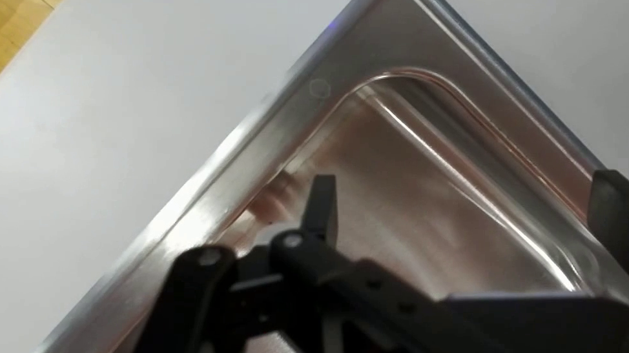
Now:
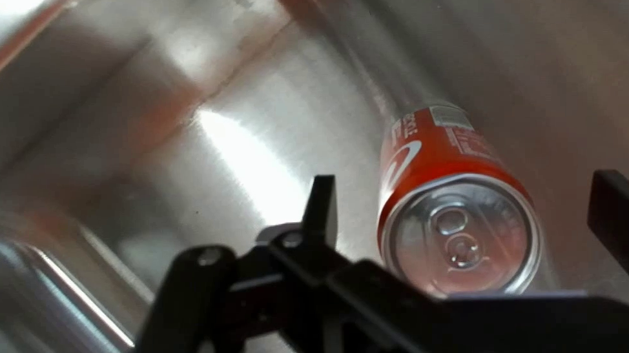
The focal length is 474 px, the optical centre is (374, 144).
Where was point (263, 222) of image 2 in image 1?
out of view
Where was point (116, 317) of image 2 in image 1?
out of view
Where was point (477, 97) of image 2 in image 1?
hidden
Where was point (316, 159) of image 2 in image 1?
hidden
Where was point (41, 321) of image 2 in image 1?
out of view
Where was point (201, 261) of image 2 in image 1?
on the gripper
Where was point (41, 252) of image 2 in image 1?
out of view
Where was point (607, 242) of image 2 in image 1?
on the gripper
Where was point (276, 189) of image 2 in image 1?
hidden
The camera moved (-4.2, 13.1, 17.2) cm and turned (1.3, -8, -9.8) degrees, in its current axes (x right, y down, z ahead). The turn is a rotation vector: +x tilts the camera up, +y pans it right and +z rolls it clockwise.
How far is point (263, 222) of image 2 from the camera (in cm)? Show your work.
Match in image 1: out of view, so can't triangulate
Estimated depth ≈ 24.8 cm
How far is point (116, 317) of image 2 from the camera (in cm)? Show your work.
Match in image 1: out of view, so can't triangulate
Estimated depth ≈ 25.0 cm
